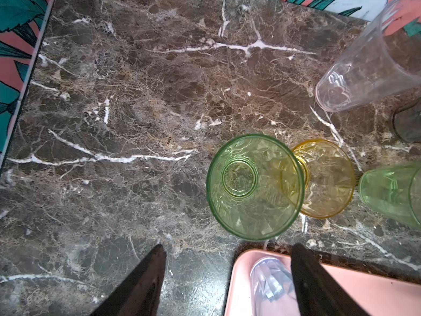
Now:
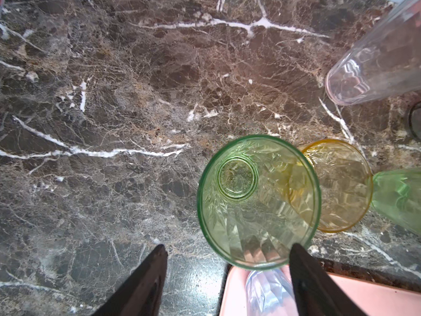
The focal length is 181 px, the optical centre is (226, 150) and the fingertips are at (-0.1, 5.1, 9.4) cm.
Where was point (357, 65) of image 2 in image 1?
[339, 76]
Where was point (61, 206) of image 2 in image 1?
[86, 206]
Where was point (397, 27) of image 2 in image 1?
[363, 46]
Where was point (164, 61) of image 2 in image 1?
[175, 79]
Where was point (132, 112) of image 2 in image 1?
[148, 123]
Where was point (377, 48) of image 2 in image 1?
[352, 62]
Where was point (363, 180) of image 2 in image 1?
[349, 174]
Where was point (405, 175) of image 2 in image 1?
[390, 170]
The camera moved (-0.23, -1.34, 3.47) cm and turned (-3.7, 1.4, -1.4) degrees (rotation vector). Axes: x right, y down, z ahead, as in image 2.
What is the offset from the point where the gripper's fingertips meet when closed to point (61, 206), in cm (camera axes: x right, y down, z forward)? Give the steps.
Match in image 1: (86, 206)
Lens distortion: small
With the camera's turn undone = (86, 206) rotated by (3.7, -1.4, 1.4) degrees = (80, 191)
Parallax in x = 80 - 61 = 19 px
Pixels from centre = 80 - 226 = -146 px
Depth = (focal length * move right - pixels from centre * move ahead) / parallax = (181 * (-0.23) - (-146) * 3.47) / 19 = (-41.63 - (-506.62)) / 19 = 464.99 / 19 = 24.5 cm
Right of the camera ~ -22.3 cm
Down from the camera ~ 7.1 cm
Offset = (right, down, depth) - fingertips = (-22.3, 7.1, 24.5) - (-0.1, 5.1, 9.4) = (-22.2, 2.0, 15.1) cm
Is that point where the fingertips would close? no
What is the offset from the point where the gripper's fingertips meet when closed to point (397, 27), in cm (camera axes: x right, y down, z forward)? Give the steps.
Match in image 1: (363, 46)
Lens distortion: small
With the camera's turn undone = (363, 46) rotated by (3.7, -1.4, 1.4) degrees = (364, 35)
Parallax in x = 364 - 397 = -33 px
Pixels from centre = 364 - 226 = 138 px
Depth = (focal length * move right - pixels from centre * move ahead) / parallax = (181 * (-0.23) - 138 * 3.47) / (-33) = (-41.63 - 478.86) / (-33) = -520.49 / (-33) = 15.8 cm
Right of the camera ~ 15.0 cm
Down from the camera ~ -10.0 cm
Offset = (right, down, depth) - fingertips = (15.0, -10.0, 15.8) - (-0.1, 5.1, 9.4) = (15.1, -15.1, 6.4) cm
Is that point where the fingertips would close? no
